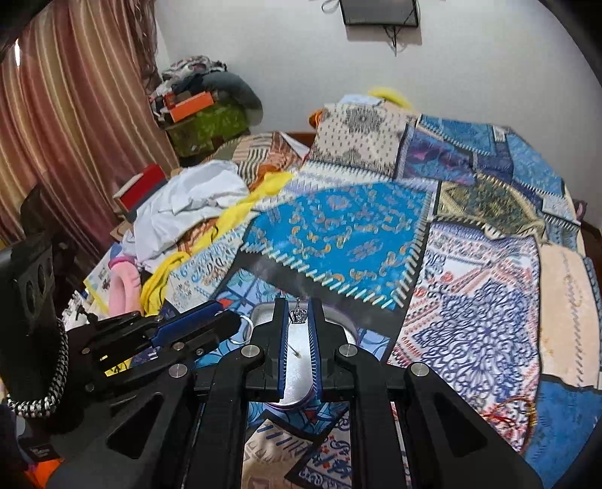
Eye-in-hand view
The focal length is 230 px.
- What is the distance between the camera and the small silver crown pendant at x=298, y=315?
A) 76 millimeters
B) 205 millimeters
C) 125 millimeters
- C) 125 millimeters
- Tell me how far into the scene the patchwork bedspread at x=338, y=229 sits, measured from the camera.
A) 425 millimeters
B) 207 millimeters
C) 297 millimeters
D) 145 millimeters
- C) 297 millimeters
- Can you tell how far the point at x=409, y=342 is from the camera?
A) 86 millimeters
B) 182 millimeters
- B) 182 millimeters
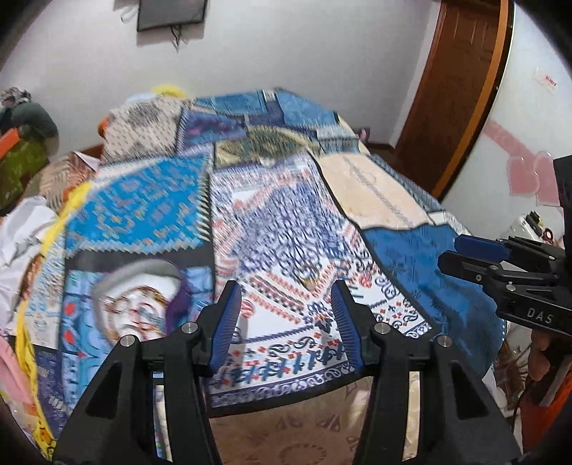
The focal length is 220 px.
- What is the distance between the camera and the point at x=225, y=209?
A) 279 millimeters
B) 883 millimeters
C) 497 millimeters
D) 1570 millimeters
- A) 279 millimeters
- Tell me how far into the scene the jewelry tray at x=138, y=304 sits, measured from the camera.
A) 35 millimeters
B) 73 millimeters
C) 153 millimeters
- C) 153 millimeters
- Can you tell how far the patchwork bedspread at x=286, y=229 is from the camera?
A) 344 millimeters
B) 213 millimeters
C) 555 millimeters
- B) 213 millimeters
